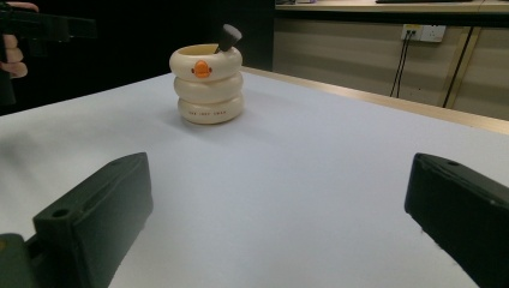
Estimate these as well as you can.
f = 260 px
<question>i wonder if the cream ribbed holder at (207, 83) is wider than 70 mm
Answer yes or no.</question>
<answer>Yes</answer>
